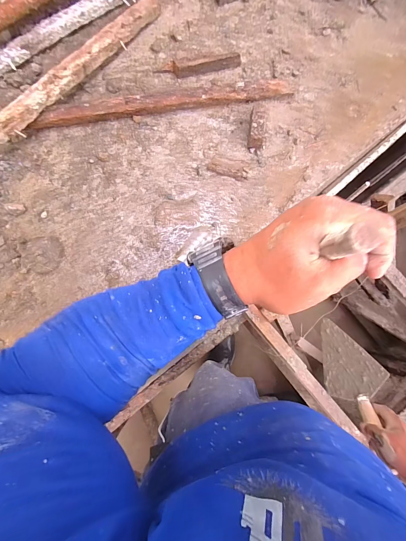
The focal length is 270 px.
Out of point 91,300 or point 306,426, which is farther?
point 306,426

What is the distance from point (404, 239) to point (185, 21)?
55.98 inches

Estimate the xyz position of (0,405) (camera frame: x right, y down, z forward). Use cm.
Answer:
(-14.1, 9.4, 19.0)

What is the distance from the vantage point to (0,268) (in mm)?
811

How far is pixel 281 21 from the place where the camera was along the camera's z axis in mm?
907

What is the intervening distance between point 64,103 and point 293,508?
3.517 feet

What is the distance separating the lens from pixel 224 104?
0.88m

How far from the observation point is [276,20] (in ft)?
2.98

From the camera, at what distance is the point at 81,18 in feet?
2.86

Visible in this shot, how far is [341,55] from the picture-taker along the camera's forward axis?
0.90 m

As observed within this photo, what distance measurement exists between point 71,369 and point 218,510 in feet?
0.46

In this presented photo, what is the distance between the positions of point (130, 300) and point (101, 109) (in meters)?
0.82

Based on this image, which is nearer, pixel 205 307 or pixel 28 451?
pixel 28 451

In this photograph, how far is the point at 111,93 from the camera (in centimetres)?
87.3

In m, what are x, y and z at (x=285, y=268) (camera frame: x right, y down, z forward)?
(0.058, -0.001, 0.192)

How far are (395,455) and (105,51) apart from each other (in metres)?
1.25

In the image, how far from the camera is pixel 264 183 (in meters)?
0.86

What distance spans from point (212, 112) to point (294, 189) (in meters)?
0.36

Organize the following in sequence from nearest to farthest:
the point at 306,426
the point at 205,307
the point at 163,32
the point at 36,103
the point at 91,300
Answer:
the point at 205,307 → the point at 91,300 → the point at 306,426 → the point at 36,103 → the point at 163,32

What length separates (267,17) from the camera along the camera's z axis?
912 millimetres

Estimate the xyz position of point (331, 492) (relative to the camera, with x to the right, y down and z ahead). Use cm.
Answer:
(9.3, 16.2, 19.8)

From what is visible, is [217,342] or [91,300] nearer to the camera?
[91,300]

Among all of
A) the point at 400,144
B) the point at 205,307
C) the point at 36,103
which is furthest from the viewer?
the point at 400,144
